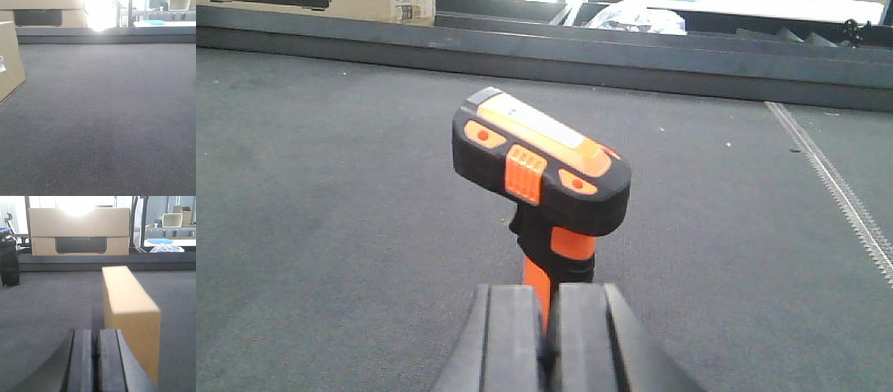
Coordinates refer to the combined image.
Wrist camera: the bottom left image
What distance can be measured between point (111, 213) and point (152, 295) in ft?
1.495

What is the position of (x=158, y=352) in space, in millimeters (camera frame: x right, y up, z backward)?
(72, -70, -250)

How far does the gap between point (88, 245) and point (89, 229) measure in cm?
7.4

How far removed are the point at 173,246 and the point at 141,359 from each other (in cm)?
168.7

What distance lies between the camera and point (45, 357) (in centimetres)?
38.0

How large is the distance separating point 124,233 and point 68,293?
44.1 centimetres

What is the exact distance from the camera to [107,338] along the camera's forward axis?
0.355 ft

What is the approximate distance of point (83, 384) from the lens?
3.07 inches

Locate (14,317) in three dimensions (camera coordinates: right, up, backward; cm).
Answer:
(-22.0, -6.2, -53.0)

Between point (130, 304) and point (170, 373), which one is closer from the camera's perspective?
point (130, 304)

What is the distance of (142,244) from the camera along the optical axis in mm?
2022

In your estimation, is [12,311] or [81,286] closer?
[12,311]

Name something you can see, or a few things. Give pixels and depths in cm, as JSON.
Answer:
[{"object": "package", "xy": [128, 297], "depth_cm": 26.7}, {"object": "black shaker bottle", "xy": [6, 257], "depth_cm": 71.1}]

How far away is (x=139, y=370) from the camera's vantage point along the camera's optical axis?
8.6 cm

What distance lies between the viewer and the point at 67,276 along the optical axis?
89.7cm

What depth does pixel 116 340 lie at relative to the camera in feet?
0.350

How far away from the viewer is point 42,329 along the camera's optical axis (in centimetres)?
47.1

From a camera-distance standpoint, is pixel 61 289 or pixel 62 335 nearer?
pixel 62 335
